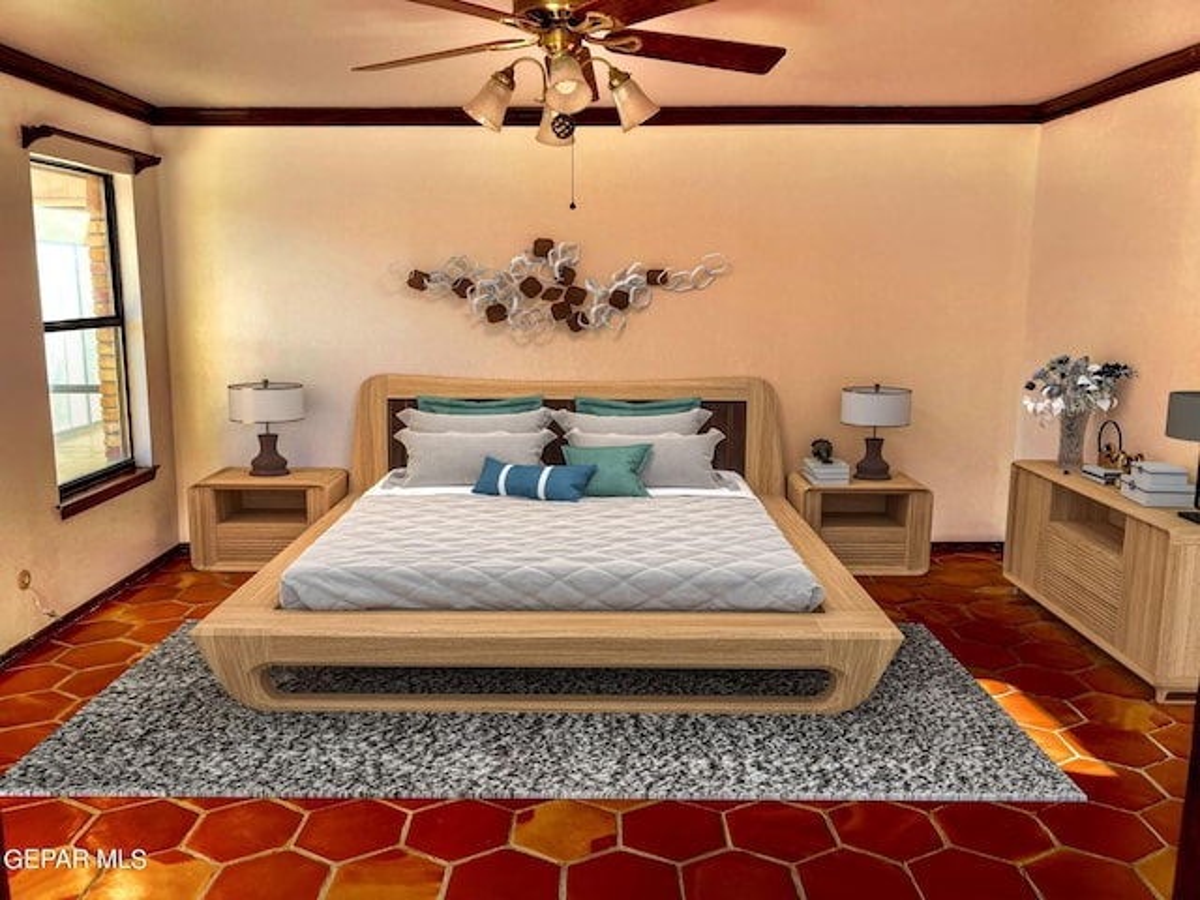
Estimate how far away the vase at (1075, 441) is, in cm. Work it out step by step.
Endpoints: (1076, 410), (1066, 473)
Physical span ≈ 29.0 cm
Span in pixels = √((1076 - 1066)² + (473 - 410)²) = 64 px
Focal length ≈ 990 px
Depth = focal length · physical span / span in pixels = 990 · 29.0 / 64 = 448.6 cm
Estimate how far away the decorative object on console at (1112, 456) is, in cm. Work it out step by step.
Endpoints: (1118, 421), (1093, 481)
Physical span ≈ 28.7 cm
Span in pixels = √((1118 - 1093)² + (481 - 421)²) = 65 px
Depth = focal length · physical span / span in pixels = 990 · 28.7 / 65 = 437.1 cm
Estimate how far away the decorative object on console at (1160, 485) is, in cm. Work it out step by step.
Endpoints: (1118, 482), (1194, 488)
Physical span ≈ 29.0 cm
Span in pixels = √((1194 - 1118)² + (488 - 482)²) = 76 px
Depth = focal length · physical span / span in pixels = 990 · 29.0 / 76 = 377.8 cm
